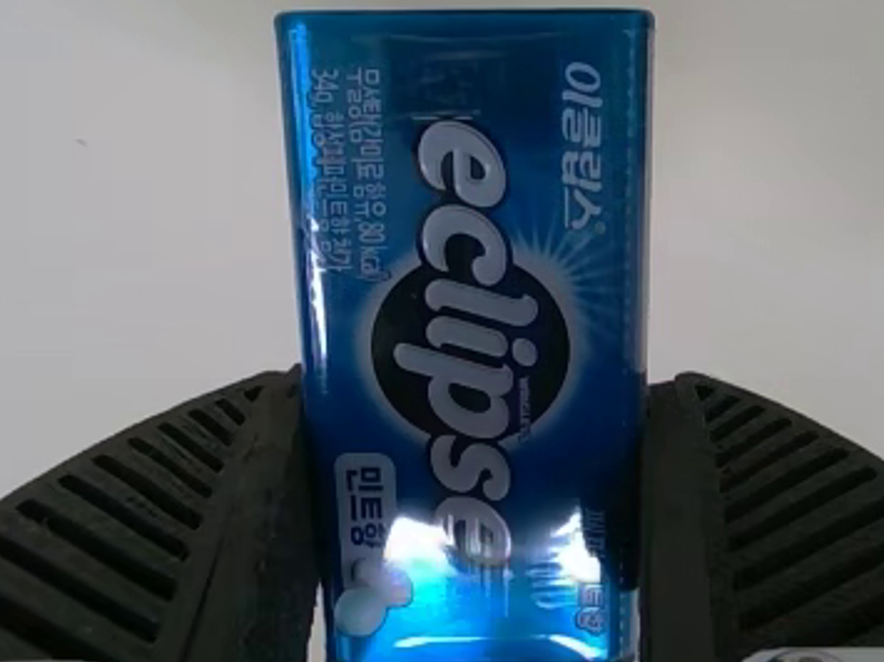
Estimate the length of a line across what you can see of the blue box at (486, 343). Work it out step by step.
True span ≈ 3.6 cm
Edges: (302, 343), (643, 343)
Span in the image = 643 − 302 = 341 px
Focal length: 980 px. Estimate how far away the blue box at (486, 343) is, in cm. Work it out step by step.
Distance from the camera = focal length × true span ÷ span in the image = 980 × 3.6 ÷ 341 = 10.3 cm
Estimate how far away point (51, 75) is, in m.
0.223
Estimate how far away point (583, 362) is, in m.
0.103
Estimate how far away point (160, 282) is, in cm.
23.0
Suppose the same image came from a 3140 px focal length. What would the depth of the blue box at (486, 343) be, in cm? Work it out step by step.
Distance from the camera = focal length × true span ÷ span in the image = 3140 × 3.6 ÷ 341 = 33.1 cm
